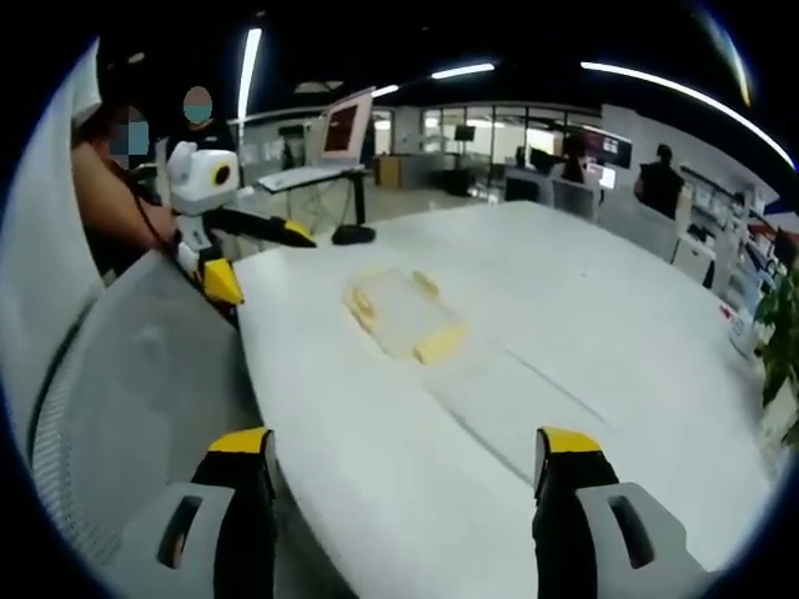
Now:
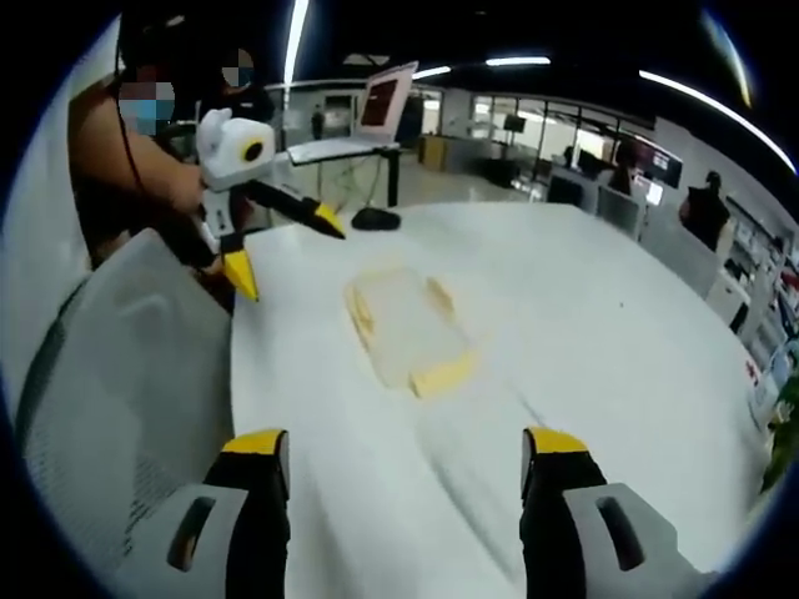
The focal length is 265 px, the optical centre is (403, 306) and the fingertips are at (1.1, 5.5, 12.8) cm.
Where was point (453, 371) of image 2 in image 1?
[449, 340]
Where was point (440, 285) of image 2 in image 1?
[424, 275]
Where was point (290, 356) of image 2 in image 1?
[302, 348]
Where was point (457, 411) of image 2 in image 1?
[460, 370]
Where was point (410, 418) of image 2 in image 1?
[418, 380]
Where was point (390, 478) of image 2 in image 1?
[414, 429]
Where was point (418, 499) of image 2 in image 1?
[441, 442]
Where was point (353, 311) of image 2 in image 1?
[353, 304]
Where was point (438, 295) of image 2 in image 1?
[424, 283]
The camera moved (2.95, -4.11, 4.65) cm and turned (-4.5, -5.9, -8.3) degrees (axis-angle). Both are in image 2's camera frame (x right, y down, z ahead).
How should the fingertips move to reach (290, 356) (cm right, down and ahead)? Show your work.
Match in image 1: (302, 348)
Lens distortion: small
With the camera's turn undone = (302, 348) rotated by (4.5, 5.9, 8.3) degrees = (329, 313)
Shift in y = 313 - 356 = -43 px
Pixels from centre = 313 - 306 = 7 px
Depth = (focal length × move down - pixels from centre × move ahead) / shift = (265 × (-4.11) - 7 × 4.65) / (-43) = (-1089.15 - 32.55) / (-43) = -1121.7 / (-43) = 26.1 cm
Right of the camera ≈ -12.1 cm
Down from the camera ≈ 5.3 cm
Offset = (right, down, depth) - fingertips = (-12.1, 5.3, 26.1) - (1.1, 5.5, 12.8) = (-13.2, -0.2, 13.3) cm
Is that point where the fingertips would close? no
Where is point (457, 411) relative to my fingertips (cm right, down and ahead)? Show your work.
Match in image 1: (460, 370)
Lens distortion: too large to triangulate
Depth by eye ≈ 22.4 cm
Right of the camera ≈ 4.9 cm
Down from the camera ≈ 9.5 cm
Offset = (right, down, depth) - fingertips = (4.9, 9.5, 22.4) - (1.1, 5.5, 12.8) = (3.8, 4.0, 9.6) cm
Is that point where the fingertips would close? no
